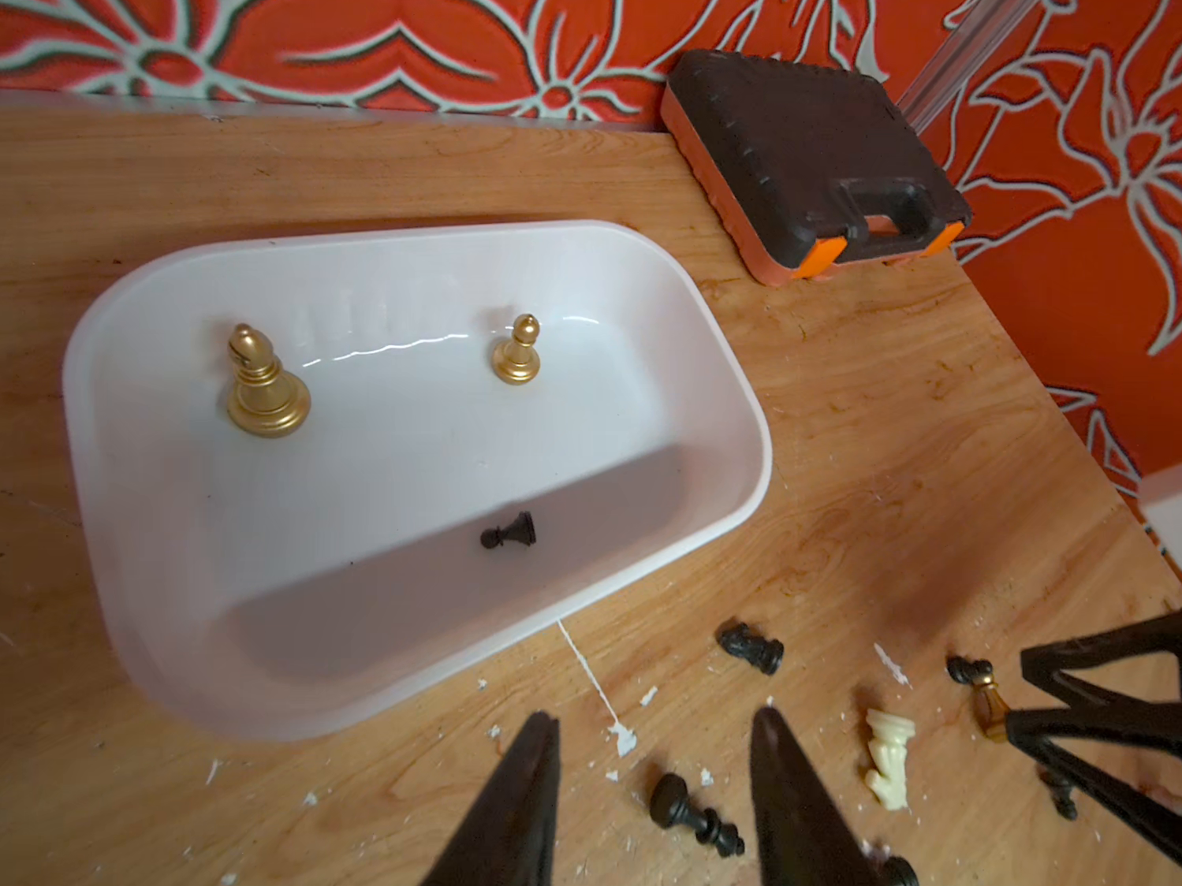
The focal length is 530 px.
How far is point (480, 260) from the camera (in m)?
0.251
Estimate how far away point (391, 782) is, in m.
0.198
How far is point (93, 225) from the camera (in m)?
0.235
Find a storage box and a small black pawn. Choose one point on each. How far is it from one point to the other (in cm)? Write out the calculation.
Storage box: at (737, 402), depth ≈ 27.2 cm
Small black pawn: at (508, 532), depth ≈ 24.8 cm
Difference across the image ≈ 12.5 cm
Depth difference = 27.2 - 24.8 = 2.4 cm
Straight-line distance = √(difference across the image² + depth difference²) = √(12.5² + 2.4²) = 12.7 cm
